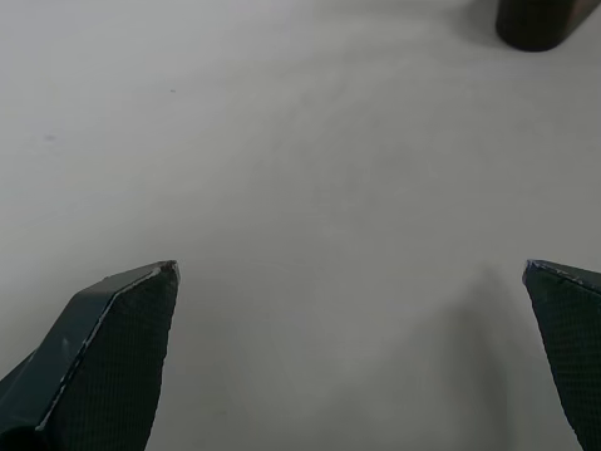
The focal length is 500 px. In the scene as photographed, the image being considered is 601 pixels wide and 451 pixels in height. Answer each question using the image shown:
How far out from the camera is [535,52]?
0.159 m

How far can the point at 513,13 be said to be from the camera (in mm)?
154

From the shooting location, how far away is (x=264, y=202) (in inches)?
5.38

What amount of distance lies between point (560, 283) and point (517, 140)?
0.203 feet

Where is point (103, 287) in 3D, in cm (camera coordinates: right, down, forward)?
(-3.2, 1.0, 7.9)

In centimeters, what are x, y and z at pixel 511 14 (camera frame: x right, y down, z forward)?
(6.6, -6.6, 15.5)

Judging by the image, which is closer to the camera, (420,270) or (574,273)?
(574,273)

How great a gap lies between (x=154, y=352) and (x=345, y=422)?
4.2 centimetres

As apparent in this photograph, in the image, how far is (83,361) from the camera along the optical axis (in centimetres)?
6.3

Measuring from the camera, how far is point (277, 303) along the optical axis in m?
0.118

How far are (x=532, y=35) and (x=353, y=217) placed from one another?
8.7 centimetres

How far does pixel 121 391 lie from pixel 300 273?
0.192 ft

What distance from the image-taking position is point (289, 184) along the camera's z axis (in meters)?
0.139

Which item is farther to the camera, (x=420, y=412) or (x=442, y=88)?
(x=442, y=88)

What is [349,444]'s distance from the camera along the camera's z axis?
9.9 cm

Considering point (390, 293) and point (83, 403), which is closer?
point (83, 403)

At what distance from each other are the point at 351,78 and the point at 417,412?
105mm

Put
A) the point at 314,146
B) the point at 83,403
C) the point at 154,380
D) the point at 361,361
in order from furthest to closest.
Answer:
1. the point at 314,146
2. the point at 361,361
3. the point at 154,380
4. the point at 83,403

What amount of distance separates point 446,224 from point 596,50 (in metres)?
0.084

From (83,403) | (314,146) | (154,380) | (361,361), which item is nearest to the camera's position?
(83,403)

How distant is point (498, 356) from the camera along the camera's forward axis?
10.5 centimetres

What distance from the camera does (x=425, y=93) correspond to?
5.98 inches

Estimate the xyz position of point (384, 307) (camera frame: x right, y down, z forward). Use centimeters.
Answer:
(2.0, 1.9, 11.5)
